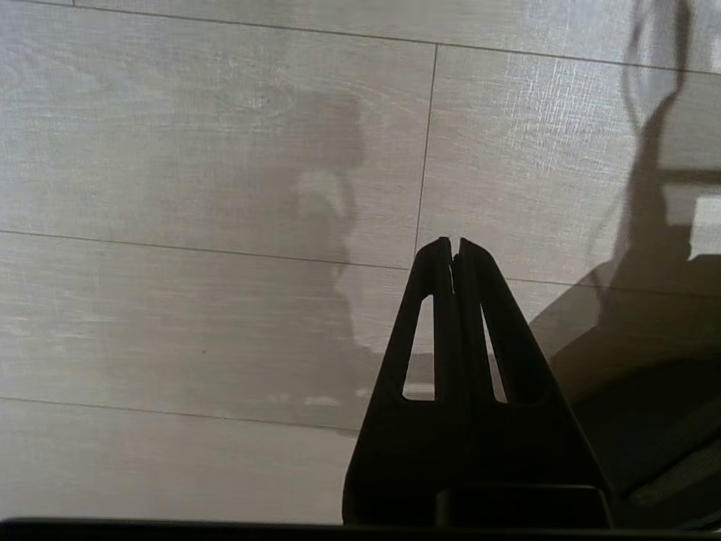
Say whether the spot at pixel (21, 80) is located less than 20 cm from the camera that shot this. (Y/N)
N.
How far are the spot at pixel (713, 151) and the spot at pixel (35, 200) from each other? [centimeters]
60.5
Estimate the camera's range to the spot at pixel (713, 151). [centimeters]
38.6
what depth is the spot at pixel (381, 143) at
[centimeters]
41.9
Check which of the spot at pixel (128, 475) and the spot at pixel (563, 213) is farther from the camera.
spot at pixel (128, 475)
